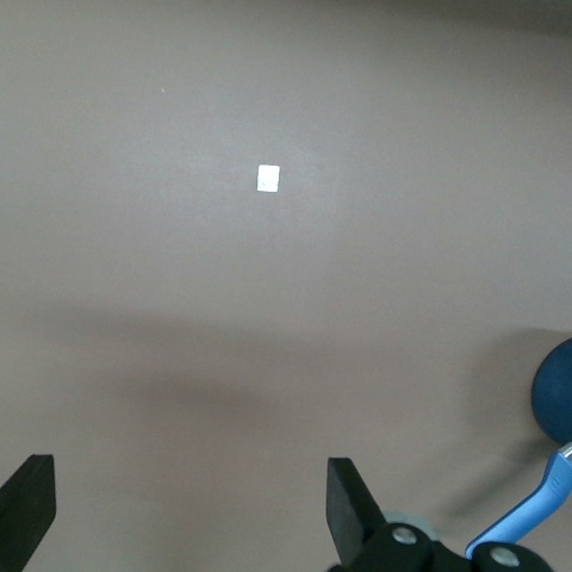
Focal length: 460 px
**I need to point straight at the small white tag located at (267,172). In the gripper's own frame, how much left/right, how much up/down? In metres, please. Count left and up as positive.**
[-0.064, 0.170]

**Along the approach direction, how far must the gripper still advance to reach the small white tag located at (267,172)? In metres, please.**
0.403

